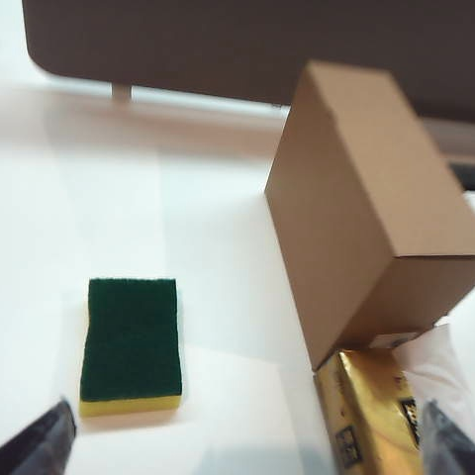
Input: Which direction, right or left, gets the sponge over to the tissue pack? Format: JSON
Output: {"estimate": "right"}
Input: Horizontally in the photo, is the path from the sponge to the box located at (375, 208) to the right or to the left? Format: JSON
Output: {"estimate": "right"}
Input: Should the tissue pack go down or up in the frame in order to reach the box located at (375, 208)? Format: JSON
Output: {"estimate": "up"}
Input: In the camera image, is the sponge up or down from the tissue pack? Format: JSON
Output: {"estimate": "up"}
